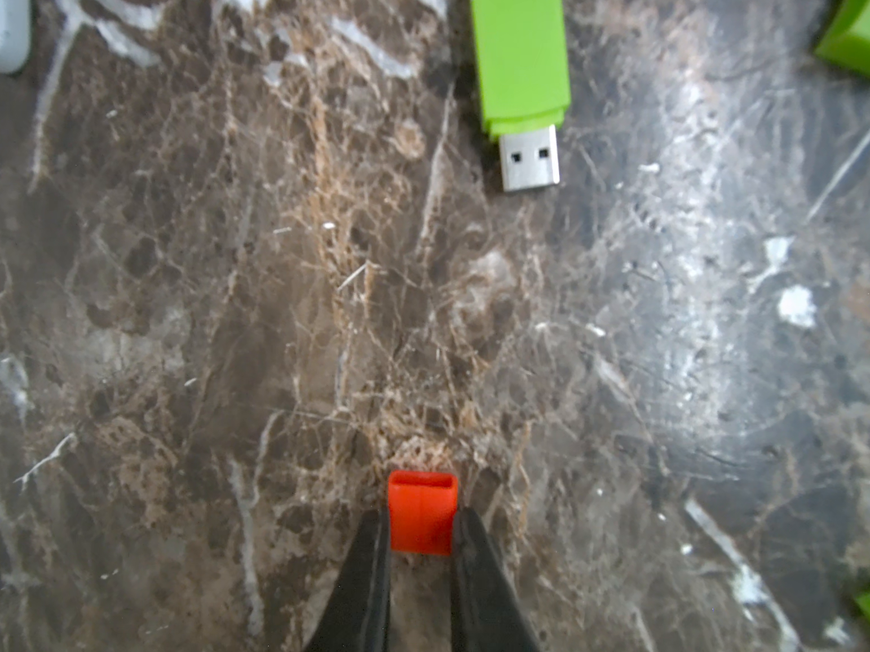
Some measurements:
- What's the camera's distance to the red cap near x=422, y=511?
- 0.091 m or so.
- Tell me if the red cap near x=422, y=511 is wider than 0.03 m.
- No
